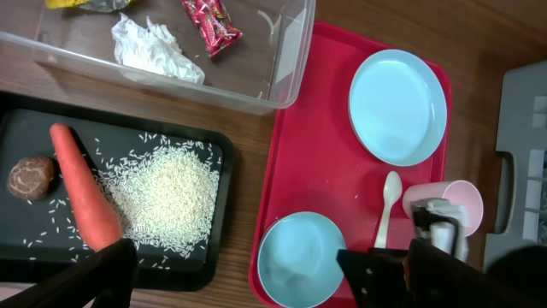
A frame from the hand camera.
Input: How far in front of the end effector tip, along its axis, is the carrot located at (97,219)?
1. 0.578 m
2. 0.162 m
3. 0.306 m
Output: 2. 0.162 m
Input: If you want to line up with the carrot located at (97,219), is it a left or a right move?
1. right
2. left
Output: 2. left
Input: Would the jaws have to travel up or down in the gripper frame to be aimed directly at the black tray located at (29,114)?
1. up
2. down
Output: 2. down
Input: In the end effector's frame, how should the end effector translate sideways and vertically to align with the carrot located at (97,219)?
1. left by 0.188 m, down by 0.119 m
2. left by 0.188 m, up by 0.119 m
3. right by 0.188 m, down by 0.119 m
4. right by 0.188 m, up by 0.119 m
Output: 1. left by 0.188 m, down by 0.119 m
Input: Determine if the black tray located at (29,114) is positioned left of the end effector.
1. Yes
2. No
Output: 1. Yes
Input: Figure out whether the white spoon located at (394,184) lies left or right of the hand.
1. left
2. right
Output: 2. right
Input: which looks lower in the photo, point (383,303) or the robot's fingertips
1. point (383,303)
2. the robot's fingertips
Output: 1. point (383,303)
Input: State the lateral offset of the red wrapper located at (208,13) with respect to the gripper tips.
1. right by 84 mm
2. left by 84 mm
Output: 2. left by 84 mm
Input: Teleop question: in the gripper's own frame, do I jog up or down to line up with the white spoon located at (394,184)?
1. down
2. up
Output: 1. down
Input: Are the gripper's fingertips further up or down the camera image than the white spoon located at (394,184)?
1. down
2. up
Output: 1. down
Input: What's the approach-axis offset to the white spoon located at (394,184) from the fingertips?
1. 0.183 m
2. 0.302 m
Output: 2. 0.302 m
